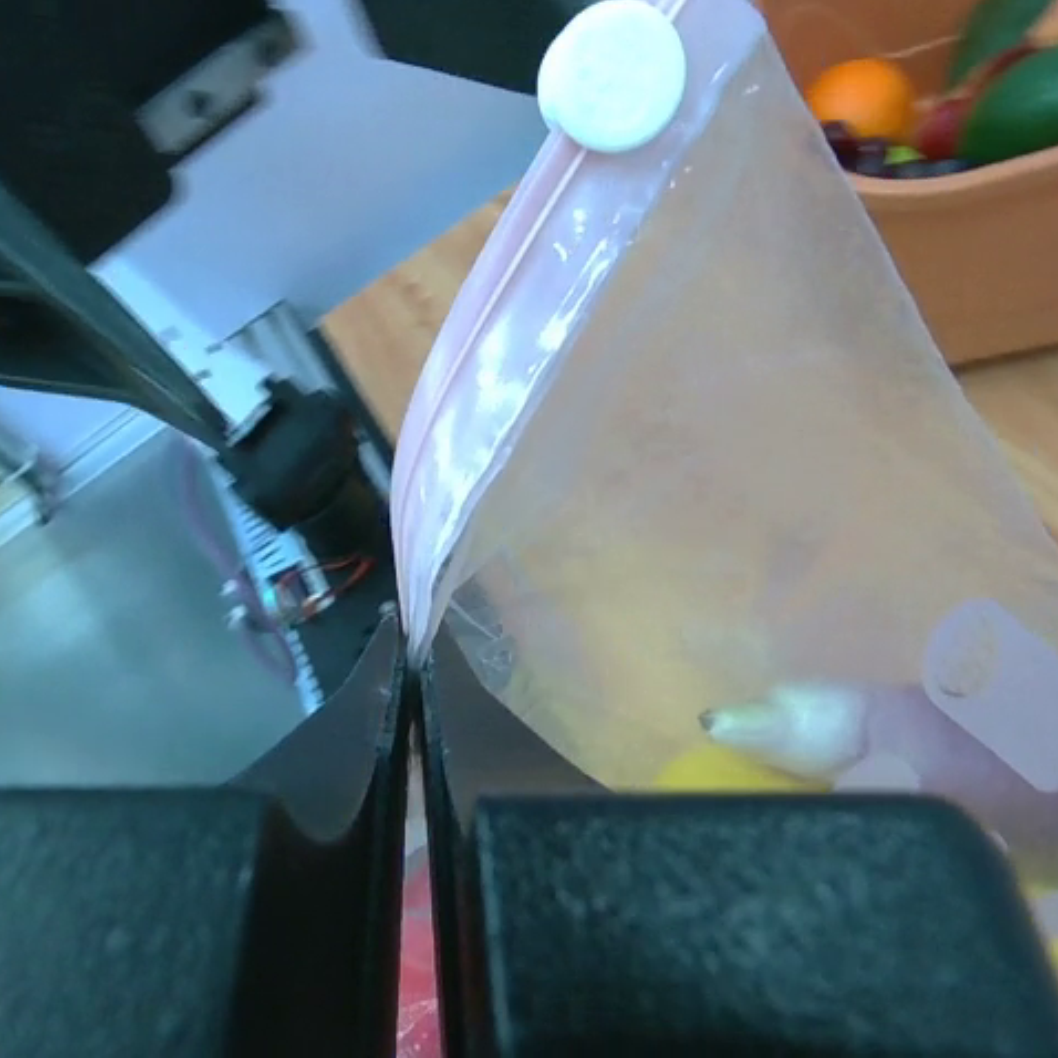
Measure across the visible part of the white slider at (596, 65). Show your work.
True size ≈ 1.7 cm
Opposite edges: (551, 43), (677, 106)
Size in pixels = √((677 - 551)² + (106 - 43)²) = 141 px
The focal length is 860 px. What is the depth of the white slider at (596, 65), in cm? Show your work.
Depth = focal length × true size / size in pixels = 860 × 1.7 / 141 = 10.4 cm
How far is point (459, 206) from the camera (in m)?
0.843
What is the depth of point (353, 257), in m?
0.839
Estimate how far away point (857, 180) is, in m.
0.402
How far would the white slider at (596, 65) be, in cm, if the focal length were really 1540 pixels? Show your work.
Depth = focal length × true size / size in pixels = 1540 × 1.7 / 141 = 18.6 cm
